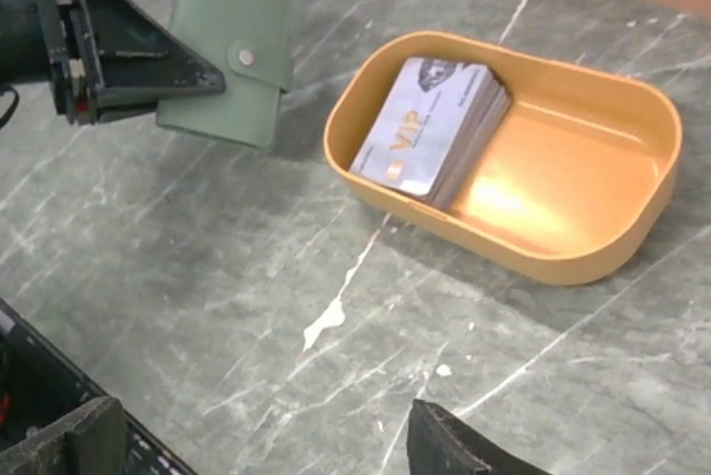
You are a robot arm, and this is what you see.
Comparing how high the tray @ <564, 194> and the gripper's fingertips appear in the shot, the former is higher.
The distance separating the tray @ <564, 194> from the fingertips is 279 millimeters.
